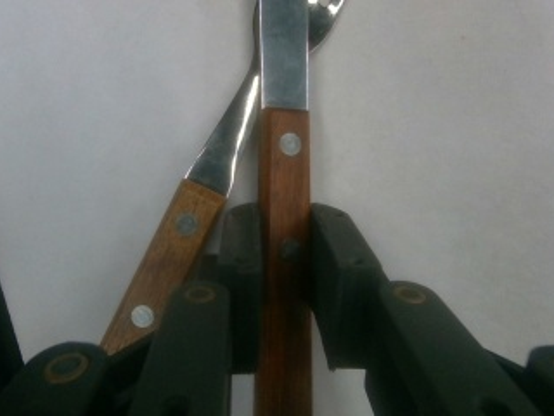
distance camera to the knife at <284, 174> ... 0.086m
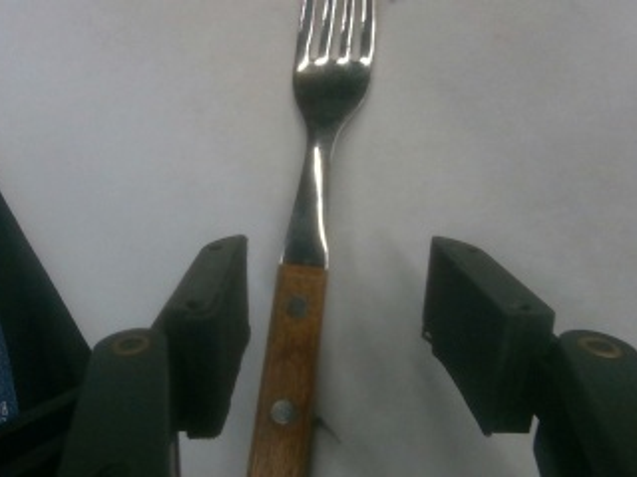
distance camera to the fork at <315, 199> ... 0.128m
